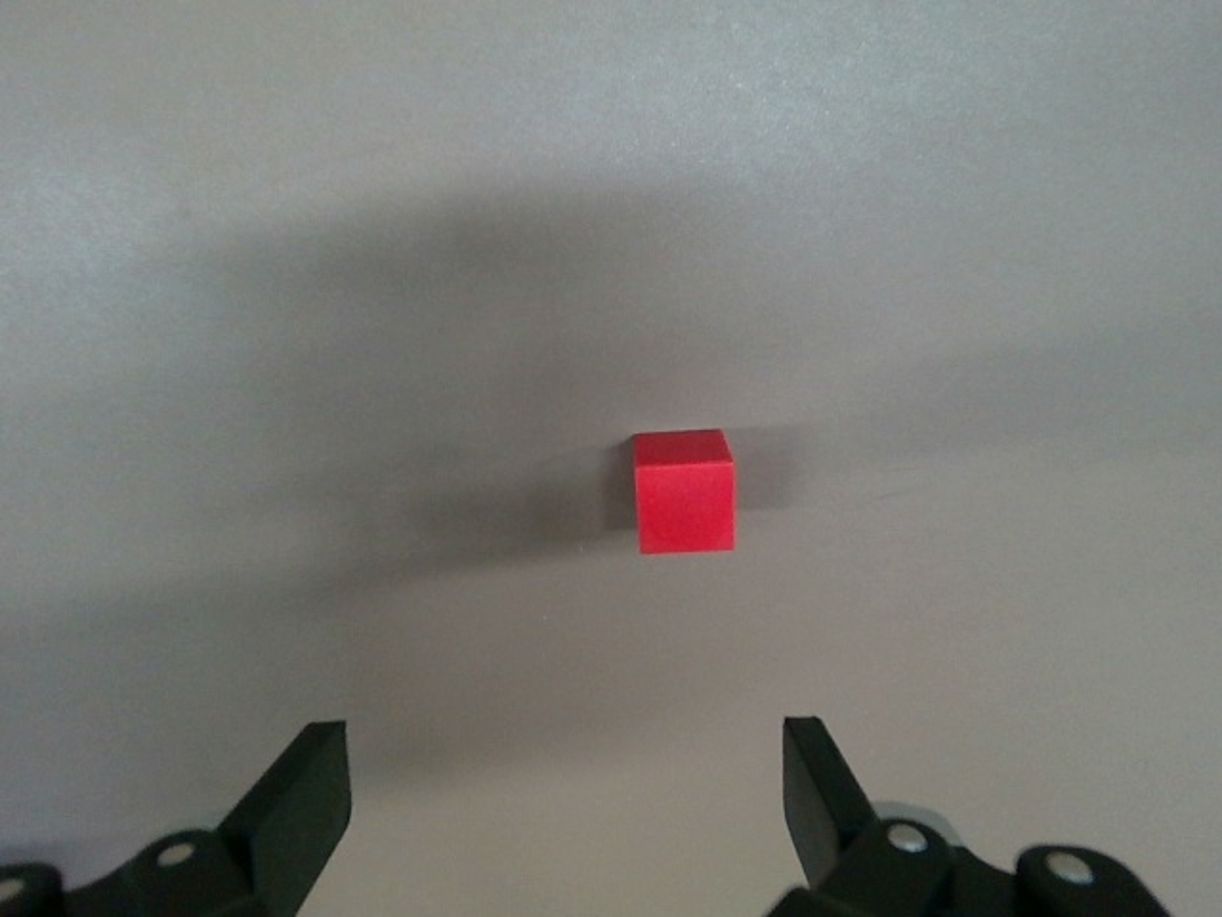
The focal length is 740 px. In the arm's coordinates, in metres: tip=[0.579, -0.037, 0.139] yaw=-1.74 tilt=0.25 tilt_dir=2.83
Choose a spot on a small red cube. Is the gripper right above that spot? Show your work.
Small red cube: pixel (684, 469)
Going straight down, the gripper lands at: (596, 480)
Error right in the image ≈ 0.032 m
Error up in the image ≈ 0.018 m
Image right, in the arm's axes = (cos(yaw), sin(yaw)) = (cos(-1.74), sin(-1.74)) = (-0.168, -0.986)
Image up, in the arm's axes = (-sin(yaw), cos(yaw)) = (0.986, -0.168)
Move = error right × image right + error up × image up = 0.032 × (-0.168, -0.986) + 0.018 × (0.986, -0.168) = (0.012, -0.035) m
Target = tip + move = (0.579, -0.037) + (0.012, -0.035) = (0.591, -0.072) m
Distance to move = √(0.012² + (-0.035)²) = 0.037 m
Lined up (within 0.02 m)? 0.037 ≥ 0.02, so no
